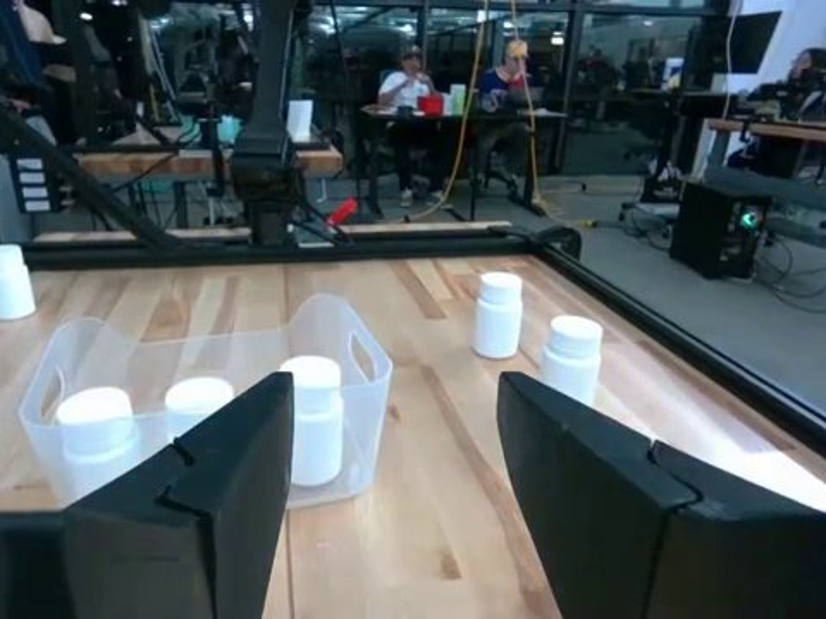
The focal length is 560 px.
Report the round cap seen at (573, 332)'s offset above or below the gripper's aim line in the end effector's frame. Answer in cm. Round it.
Down 10 cm
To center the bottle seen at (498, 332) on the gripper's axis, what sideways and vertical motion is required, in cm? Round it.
Right 12 cm, then down 14 cm
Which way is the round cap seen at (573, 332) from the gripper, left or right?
Right
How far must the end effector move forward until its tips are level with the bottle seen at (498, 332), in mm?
Roughly 366 mm
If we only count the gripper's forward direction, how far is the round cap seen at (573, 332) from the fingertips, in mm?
Roughly 268 mm
